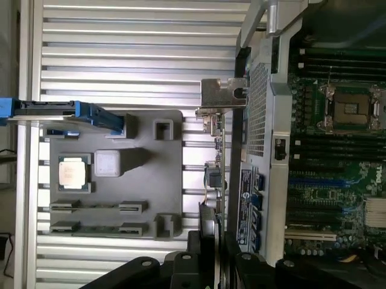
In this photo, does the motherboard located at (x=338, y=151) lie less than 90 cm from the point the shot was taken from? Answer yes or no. yes
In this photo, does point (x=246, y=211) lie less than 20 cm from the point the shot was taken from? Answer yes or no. no
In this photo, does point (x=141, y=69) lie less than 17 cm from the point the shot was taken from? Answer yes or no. no
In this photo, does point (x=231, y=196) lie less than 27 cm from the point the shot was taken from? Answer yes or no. no
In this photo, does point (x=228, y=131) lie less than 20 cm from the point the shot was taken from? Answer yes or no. no
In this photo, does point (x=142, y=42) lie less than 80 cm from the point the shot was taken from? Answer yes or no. yes
